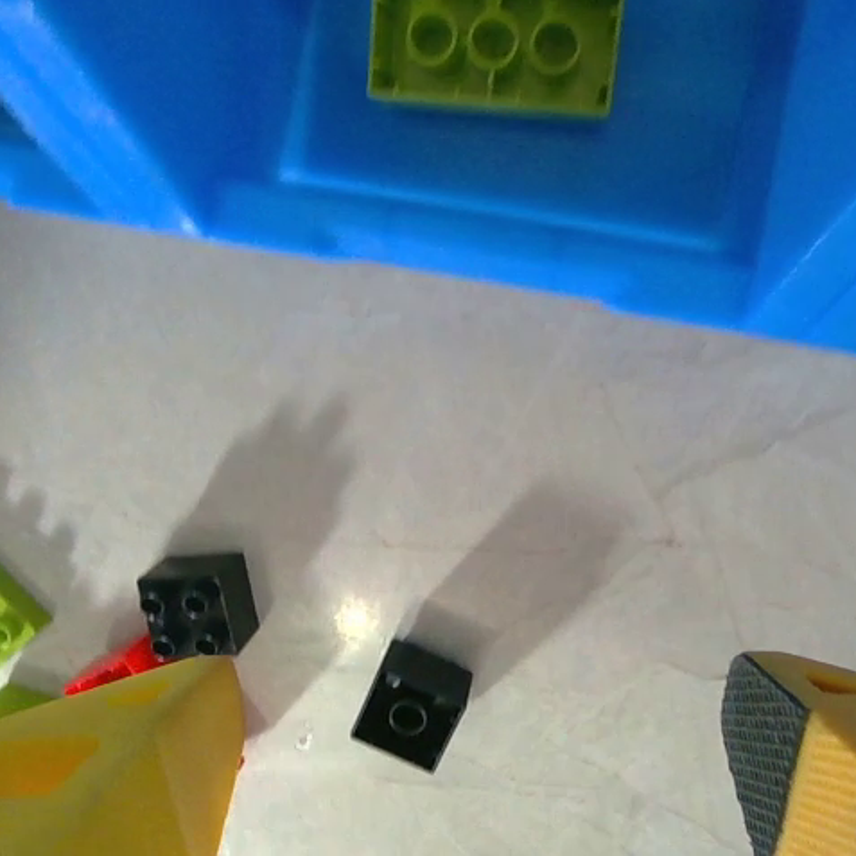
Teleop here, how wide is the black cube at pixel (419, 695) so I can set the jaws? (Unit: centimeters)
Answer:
Around 3.1 centimeters
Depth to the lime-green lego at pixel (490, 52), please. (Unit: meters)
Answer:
Around 0.182 meters
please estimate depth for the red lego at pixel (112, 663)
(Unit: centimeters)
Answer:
Around 25.3 centimeters
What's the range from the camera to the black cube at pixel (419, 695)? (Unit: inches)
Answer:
Around 9.2 inches
